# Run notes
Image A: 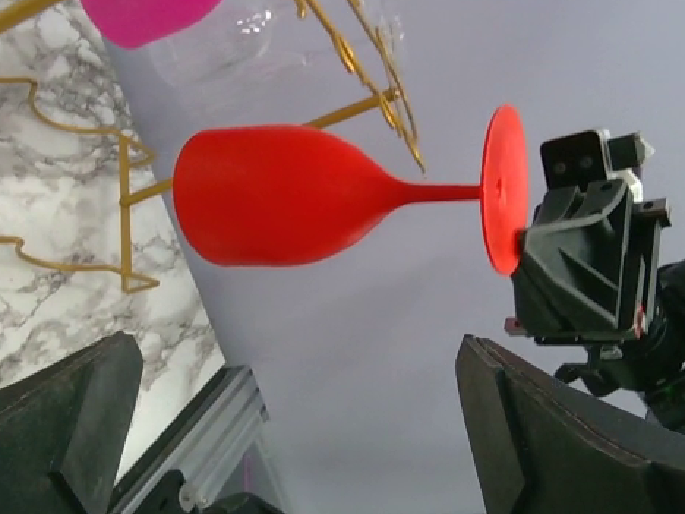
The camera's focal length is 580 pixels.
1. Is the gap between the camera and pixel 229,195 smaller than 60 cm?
Yes
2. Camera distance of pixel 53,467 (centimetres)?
9.7
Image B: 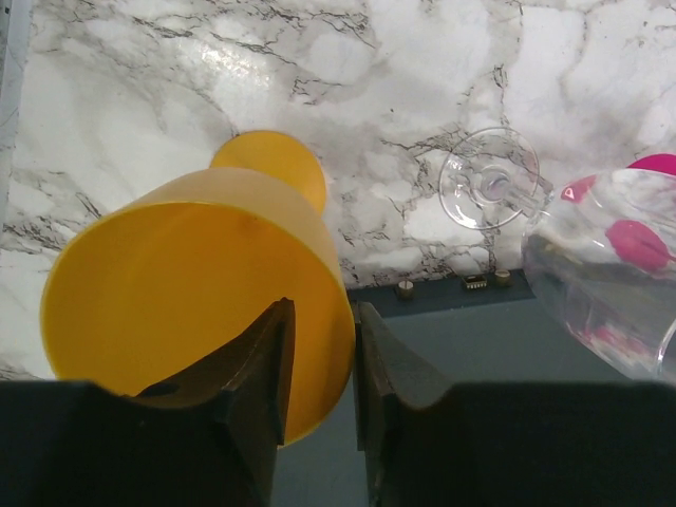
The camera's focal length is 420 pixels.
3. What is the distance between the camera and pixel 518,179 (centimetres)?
27.9
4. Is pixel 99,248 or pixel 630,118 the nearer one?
pixel 99,248
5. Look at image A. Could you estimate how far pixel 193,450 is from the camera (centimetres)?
65.9
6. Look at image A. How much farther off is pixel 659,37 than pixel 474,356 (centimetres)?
41.7
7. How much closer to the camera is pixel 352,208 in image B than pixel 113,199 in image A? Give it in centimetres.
34.9
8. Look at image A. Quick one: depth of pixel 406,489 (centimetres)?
80.0
